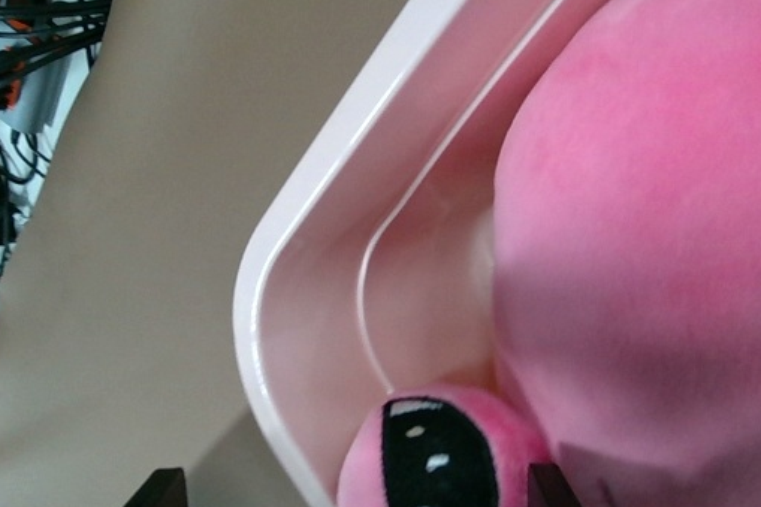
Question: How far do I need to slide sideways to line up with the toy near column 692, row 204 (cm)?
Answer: right: 7.6 centimetres

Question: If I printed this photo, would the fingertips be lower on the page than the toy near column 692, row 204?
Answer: yes

